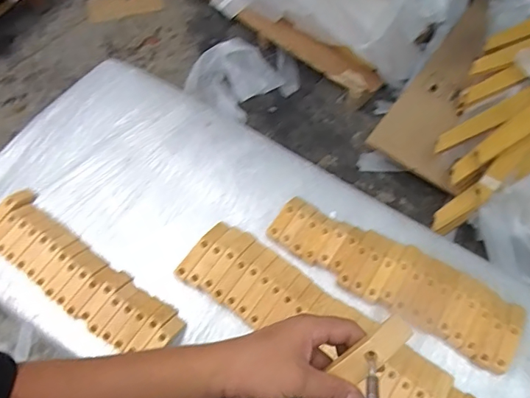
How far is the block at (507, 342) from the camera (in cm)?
77.1
